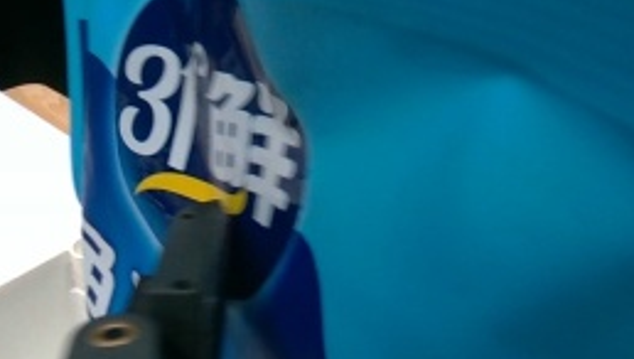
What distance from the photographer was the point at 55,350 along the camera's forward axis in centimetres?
26.2

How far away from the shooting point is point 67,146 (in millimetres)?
482

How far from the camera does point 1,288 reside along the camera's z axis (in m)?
0.23

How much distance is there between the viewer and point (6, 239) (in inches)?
14.47

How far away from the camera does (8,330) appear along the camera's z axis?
234 millimetres
